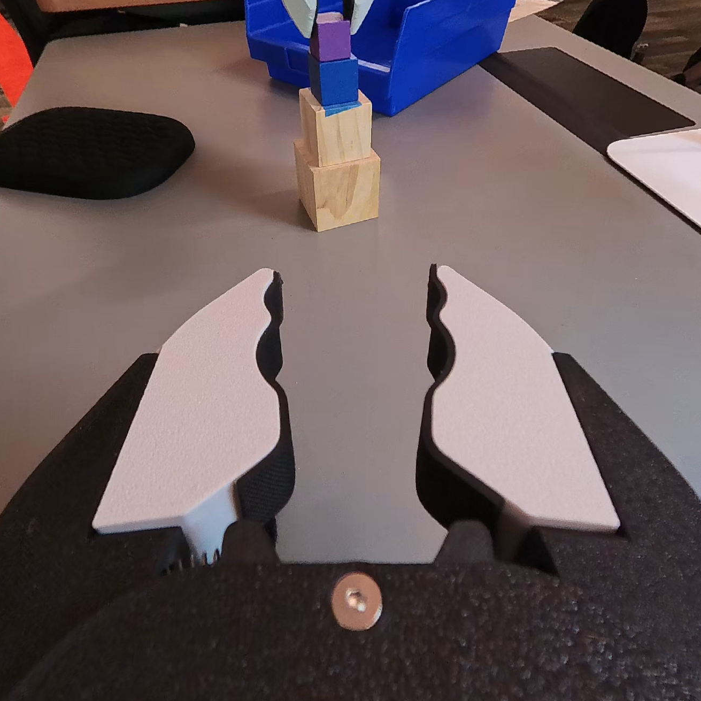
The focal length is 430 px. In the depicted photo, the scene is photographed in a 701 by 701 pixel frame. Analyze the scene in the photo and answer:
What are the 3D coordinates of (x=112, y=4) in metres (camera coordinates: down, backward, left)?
(-0.521, -0.588, 0.356)

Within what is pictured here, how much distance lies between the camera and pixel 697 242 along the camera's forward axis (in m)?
0.307

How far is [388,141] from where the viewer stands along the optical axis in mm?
404

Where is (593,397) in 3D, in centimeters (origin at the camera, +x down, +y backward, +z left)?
(0.8, -8.2, -4.6)

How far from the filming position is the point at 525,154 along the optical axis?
1.264ft

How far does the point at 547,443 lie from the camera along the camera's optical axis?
75 mm

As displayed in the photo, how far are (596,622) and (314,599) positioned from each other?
3.2cm

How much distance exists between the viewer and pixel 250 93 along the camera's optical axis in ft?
1.561

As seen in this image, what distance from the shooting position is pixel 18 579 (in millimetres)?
60

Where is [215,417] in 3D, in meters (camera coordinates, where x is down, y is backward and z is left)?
(0.011, -0.080, 0.024)

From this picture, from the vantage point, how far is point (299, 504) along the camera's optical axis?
20.6cm

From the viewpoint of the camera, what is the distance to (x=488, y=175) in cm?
36.6

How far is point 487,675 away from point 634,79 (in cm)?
66.5

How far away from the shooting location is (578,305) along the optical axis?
27.3 cm
